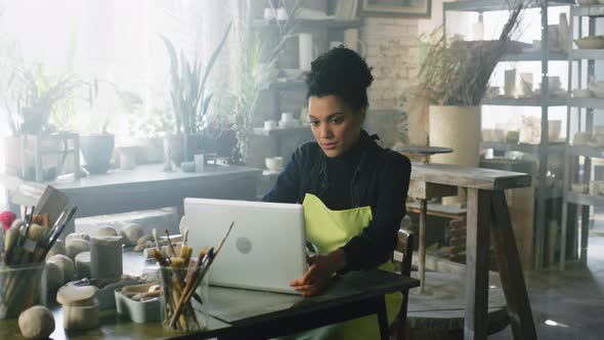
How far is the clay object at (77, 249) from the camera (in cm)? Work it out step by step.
Opposite edges: (66, 248), (89, 248)
True span ≈ 6.9 cm
Apparent span = 89 - 66 = 23 px
Focal length ≈ 750 px
Depth = focal length × true span / apparent span = 750 × 6.9 / 23 = 225.0 cm
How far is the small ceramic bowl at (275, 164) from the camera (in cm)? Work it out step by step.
Opposite edges: (264, 163), (283, 163)
True span ≈ 12.6 cm
Apparent span = 283 - 264 = 19 px
Depth = focal length × true span / apparent span = 750 × 12.6 / 19 = 497.4 cm
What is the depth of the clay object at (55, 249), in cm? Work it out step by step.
Opposite edges: (47, 254), (65, 254)
True span ≈ 5.1 cm
Apparent span = 65 - 47 = 18 px
Depth = focal length × true span / apparent span = 750 × 5.1 / 18 = 212.5 cm
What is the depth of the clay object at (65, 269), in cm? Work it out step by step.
Opposite edges: (52, 255), (72, 278)
True span ≈ 8.1 cm
Apparent span = √((72 - 52)² + (278 - 255)²) = 30 px
Depth = focal length × true span / apparent span = 750 × 8.1 / 30 = 202.5 cm
